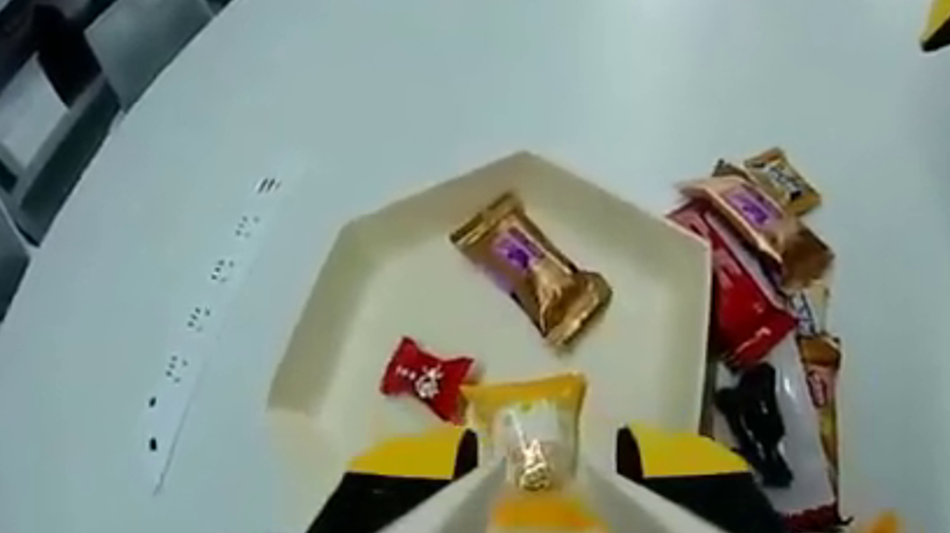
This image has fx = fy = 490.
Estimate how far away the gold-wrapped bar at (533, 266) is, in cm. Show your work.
Actual span ≈ 3.1 cm
Endpoints: (509, 291), (555, 245)
Span in the image = sqrt((555 - 509)^2 + (291 - 245)^2) = 65 px
Distance = focal length * actual span / span in the image = 490 * 3.1 / 65 = 23.4 cm
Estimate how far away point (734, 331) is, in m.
0.194
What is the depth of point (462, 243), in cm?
25.3
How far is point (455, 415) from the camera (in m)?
0.199
